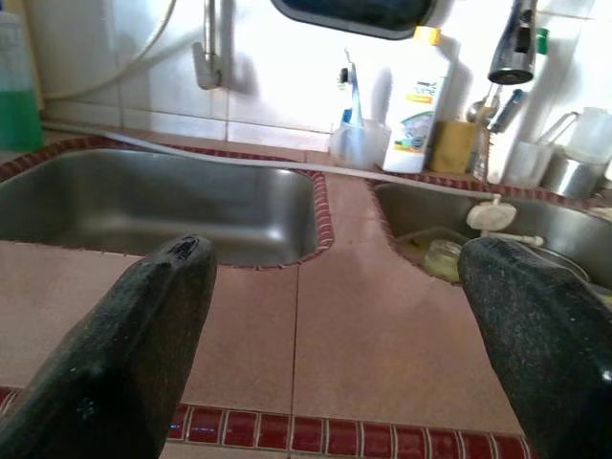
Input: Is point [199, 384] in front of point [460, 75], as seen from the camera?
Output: yes
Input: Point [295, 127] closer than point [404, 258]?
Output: no
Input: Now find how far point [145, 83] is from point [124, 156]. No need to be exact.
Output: 14 centimeters
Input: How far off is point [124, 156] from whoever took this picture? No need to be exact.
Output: 62 centimeters
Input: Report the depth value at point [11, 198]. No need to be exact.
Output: 48 centimeters
